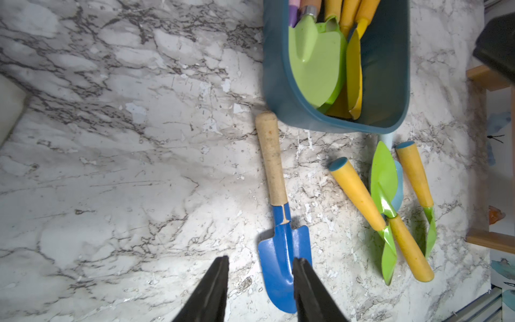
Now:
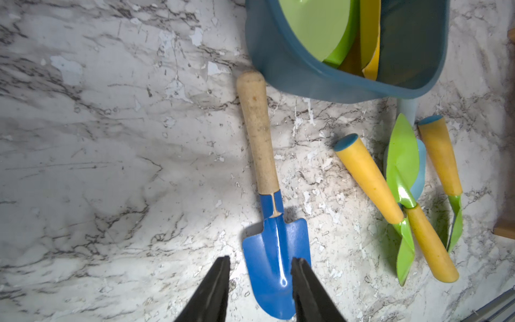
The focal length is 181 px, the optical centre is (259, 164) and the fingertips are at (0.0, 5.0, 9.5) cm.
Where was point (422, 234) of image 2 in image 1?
[402, 240]
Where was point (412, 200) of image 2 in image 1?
[393, 211]
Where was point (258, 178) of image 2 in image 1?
[271, 192]
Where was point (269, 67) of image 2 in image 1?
[280, 109]
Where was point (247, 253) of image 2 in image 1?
[261, 254]
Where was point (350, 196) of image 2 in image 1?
[342, 207]
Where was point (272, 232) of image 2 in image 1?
[282, 236]
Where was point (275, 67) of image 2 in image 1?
[284, 109]
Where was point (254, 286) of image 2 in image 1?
[266, 282]
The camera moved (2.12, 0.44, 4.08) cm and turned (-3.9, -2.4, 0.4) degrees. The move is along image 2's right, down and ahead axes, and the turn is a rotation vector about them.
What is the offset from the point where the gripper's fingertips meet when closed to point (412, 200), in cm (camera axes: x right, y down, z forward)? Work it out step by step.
Same point in image 1: (393, 211)
Lens distortion: small, but non-square pixels can throw off triangulation
Estimated depth ≈ 22.2 cm
Right of the camera ≈ 18.8 cm
Down from the camera ≈ 4.2 cm
Offset = (right, down, depth) − fingertips = (18.8, 4.2, 22.2) − (0.0, 5.0, 9.5) = (18.8, -0.8, 12.7) cm
Would closing now pinch that exact spot? no
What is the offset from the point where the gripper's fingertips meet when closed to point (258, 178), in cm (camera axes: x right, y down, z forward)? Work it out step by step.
Same point in image 1: (271, 192)
Lens distortion: small
With the camera's turn undone = (271, 192) rotated by (3.9, 2.4, -0.4) degrees = (279, 179)
Parallax in x = 279 − 258 = 21 px
Pixels from centre = 279 − 259 = 20 px
Depth = (focal length × move right − pixels from centre × move ahead) ÷ parallax = (181 × 2.12 − 20 × 4.08) ÷ 21 = (383.72 − 81.6) ÷ 21 = 302.12 ÷ 21 = 14.4 cm
Right of the camera = (x − centre x) × depth ÷ focal length = (258 − 259) × 14.4 ÷ 181 = -0.1 cm
Down from the camera = (y − centre y) × depth ÷ focal length = (178 − 164) × 14.4 ÷ 181 = 1.1 cm
Offset = (right, down, depth) − fingertips = (-0.1, 1.1, 14.4) − (0.0, 5.0, 9.5) = (-0.1, -3.9, 4.9) cm
Would closing now pinch that exact spot? no
